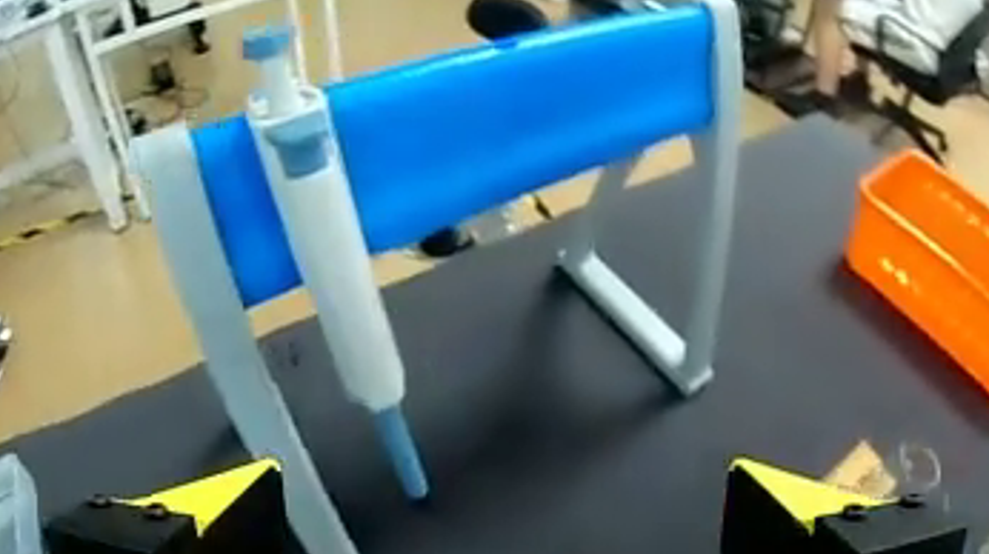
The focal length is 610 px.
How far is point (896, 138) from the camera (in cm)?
224.9
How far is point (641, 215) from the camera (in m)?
0.58
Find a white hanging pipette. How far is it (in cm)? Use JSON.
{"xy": [324, 252], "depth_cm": 19.3}
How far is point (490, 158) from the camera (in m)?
0.25
